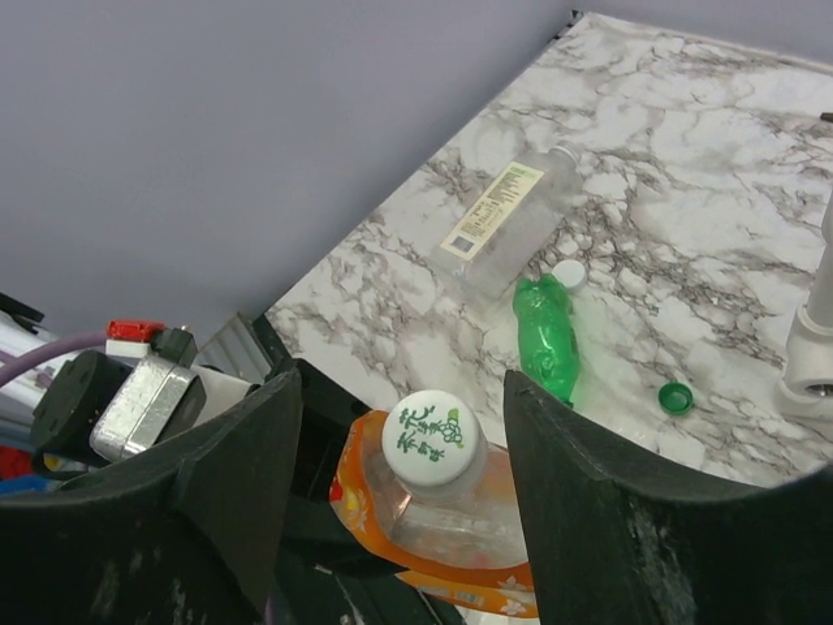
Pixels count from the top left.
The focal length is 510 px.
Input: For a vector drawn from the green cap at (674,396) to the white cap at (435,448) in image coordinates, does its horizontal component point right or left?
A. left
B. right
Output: A
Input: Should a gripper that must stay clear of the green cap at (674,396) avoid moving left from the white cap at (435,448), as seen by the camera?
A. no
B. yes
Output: A
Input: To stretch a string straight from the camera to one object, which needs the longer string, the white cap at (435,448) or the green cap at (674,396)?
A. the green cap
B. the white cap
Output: A
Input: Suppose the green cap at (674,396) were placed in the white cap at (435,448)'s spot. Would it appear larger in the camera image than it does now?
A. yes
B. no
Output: A
